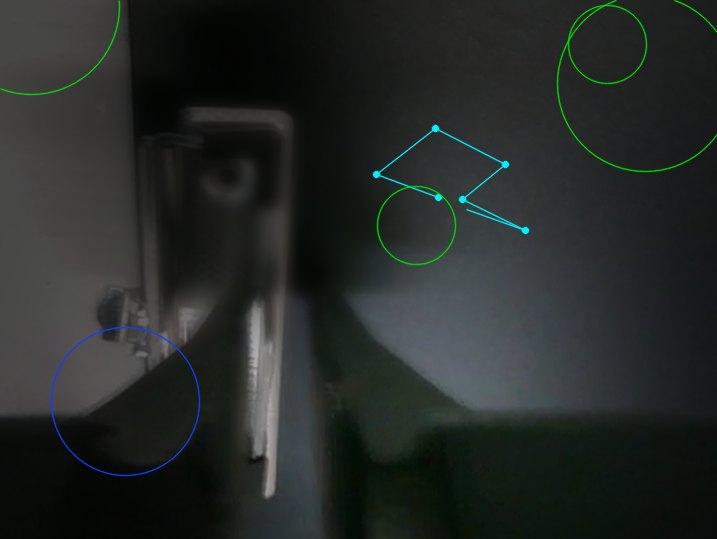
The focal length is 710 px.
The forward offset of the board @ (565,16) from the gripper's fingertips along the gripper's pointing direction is 2.6 cm.
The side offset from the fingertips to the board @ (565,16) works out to 5.3 cm to the right.
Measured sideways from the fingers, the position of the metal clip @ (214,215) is 1.2 cm to the left.
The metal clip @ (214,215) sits 13.7 cm from the camera.
